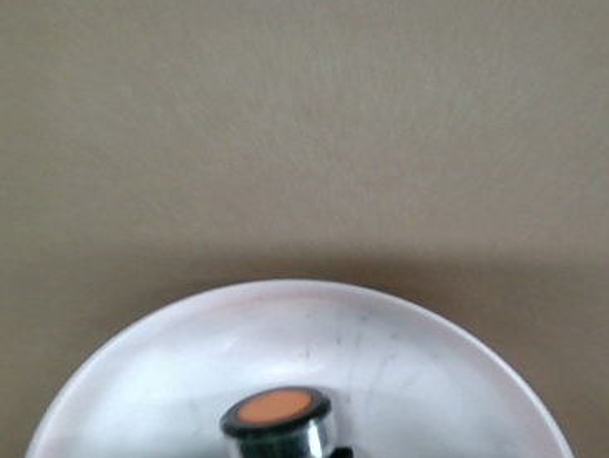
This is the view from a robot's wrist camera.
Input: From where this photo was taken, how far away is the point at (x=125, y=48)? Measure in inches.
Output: 8.3
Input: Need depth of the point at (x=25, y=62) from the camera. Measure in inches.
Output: 8.5
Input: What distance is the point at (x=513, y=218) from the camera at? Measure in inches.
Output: 8.1
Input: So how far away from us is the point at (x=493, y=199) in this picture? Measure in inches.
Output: 8.1
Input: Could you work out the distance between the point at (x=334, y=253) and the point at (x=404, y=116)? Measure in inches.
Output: 1.9
